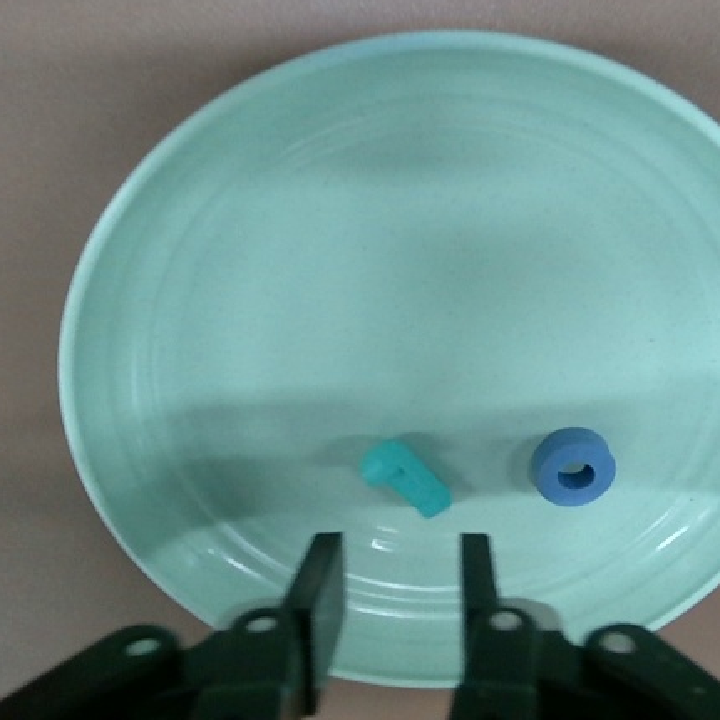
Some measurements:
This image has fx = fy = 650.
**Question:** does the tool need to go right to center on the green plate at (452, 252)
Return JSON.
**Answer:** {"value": true}

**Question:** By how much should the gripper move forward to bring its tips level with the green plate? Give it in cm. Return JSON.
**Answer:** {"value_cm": 1.4}

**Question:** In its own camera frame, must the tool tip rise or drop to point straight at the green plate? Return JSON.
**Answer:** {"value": "up"}

